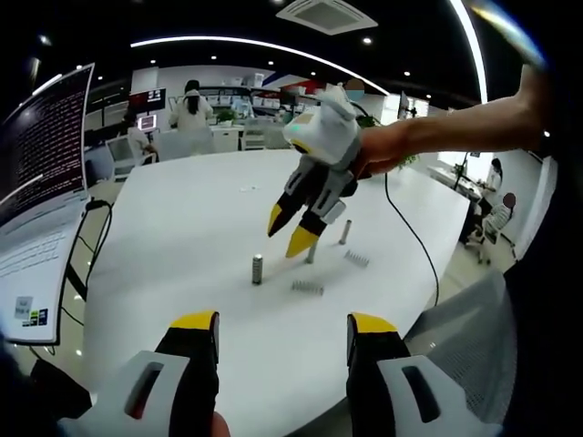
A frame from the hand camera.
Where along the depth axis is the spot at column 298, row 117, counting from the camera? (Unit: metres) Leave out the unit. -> 0.193
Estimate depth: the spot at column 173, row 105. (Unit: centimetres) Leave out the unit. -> 408.7
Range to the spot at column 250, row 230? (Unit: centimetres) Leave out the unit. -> 43.1
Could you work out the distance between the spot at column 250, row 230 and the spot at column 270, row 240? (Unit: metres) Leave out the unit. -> 0.056
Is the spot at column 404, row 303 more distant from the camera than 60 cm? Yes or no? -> No.
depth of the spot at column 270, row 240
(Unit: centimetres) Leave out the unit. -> 40.6
